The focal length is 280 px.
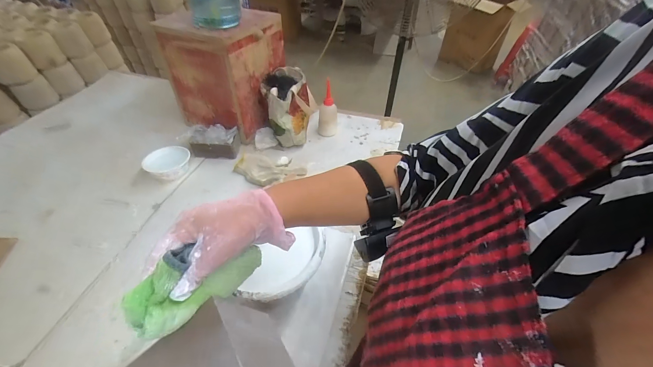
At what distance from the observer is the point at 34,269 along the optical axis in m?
0.570

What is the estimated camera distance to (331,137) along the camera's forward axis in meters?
0.920

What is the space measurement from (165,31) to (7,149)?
60.9 centimetres

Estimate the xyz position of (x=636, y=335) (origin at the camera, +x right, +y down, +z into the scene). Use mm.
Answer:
(128, 63, 118)

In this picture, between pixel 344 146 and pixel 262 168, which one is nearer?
pixel 262 168

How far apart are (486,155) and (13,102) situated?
1.901m

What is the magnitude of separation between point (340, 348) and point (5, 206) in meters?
0.901

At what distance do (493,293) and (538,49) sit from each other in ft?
4.694

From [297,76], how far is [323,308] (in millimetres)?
664

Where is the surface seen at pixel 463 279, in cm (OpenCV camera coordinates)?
(8.5, 6.0, 17.6)

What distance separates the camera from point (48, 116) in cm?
96.5

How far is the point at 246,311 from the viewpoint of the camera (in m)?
0.298

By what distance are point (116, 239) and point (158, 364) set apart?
50.6cm

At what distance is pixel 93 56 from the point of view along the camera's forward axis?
152.1 centimetres

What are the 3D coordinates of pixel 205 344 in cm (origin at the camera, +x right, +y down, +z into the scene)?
(-10.3, 13.7, 24.2)

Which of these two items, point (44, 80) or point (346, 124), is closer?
point (346, 124)

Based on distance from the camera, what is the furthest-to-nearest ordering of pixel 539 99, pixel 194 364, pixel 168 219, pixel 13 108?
pixel 13 108 > pixel 168 219 > pixel 194 364 > pixel 539 99

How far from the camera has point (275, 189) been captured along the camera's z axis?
0.303 metres

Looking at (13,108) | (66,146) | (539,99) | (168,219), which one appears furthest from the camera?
(13,108)

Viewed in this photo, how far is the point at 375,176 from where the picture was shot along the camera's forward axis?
33.5 cm

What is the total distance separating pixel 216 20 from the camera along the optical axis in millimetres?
697

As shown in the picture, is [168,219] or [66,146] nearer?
[168,219]

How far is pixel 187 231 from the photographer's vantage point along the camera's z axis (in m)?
0.265
